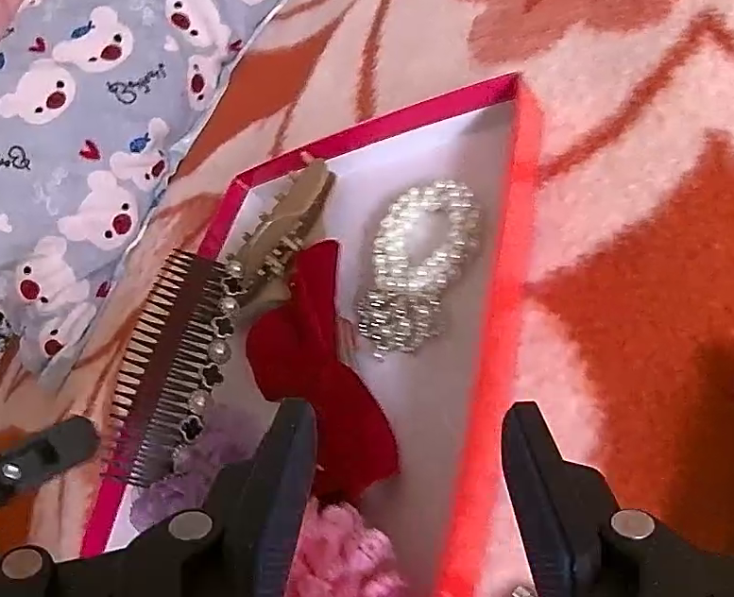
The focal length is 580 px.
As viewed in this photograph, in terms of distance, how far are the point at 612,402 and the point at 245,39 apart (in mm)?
518

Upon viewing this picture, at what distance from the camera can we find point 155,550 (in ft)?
0.248

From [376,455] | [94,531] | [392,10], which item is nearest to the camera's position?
[376,455]

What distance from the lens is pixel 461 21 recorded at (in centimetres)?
34.2

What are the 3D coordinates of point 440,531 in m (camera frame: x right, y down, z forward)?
(0.025, 0.081, 0.191)

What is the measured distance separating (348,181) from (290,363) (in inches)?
4.62

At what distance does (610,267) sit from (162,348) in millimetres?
209

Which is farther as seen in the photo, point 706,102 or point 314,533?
point 706,102

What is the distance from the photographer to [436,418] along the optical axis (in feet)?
0.707

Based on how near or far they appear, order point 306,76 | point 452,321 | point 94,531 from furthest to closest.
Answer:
point 306,76 → point 94,531 → point 452,321

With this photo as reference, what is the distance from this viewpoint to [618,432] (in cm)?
17.4

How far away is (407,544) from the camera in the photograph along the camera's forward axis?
0.642 ft

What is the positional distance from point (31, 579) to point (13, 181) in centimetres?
47.2

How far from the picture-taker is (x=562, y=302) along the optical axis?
21.1 centimetres

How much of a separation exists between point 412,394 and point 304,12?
0.425 meters

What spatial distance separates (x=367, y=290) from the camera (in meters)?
0.269

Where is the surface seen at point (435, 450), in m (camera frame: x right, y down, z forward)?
(0.025, 0.056, 0.209)

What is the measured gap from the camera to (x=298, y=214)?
0.307 metres

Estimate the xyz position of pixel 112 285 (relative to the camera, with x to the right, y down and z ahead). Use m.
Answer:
(-0.232, -0.009, 0.497)

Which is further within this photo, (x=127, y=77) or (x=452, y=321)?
(x=127, y=77)

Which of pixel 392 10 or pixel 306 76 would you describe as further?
pixel 306 76

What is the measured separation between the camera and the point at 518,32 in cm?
30.4

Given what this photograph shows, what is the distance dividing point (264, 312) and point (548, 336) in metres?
0.153
